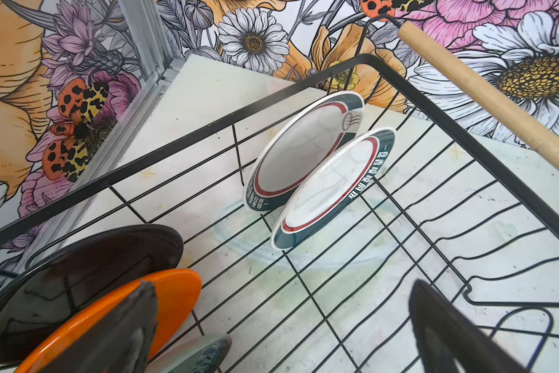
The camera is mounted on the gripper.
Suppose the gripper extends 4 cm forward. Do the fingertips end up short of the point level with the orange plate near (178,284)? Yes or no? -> Yes.
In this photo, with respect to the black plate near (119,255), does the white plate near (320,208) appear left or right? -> Right.
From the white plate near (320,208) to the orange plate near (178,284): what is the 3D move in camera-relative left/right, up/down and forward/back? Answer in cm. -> 13.7 cm to the left; 3.9 cm down; 10.9 cm back.
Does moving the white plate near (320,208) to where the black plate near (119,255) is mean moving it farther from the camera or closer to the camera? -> Closer.
